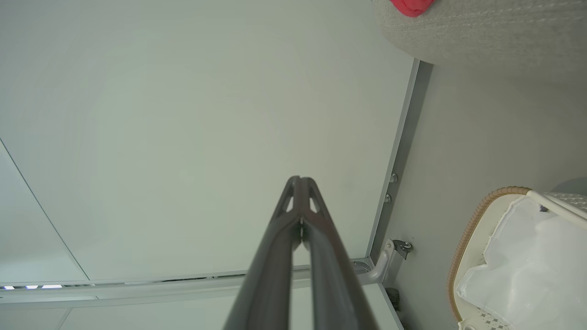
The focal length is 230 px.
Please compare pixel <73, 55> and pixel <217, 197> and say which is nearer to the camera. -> pixel <73, 55>
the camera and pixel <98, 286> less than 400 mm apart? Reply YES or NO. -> NO
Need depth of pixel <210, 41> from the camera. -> 549 mm
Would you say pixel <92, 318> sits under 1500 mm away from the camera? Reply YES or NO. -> YES
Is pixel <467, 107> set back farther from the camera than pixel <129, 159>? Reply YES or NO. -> NO
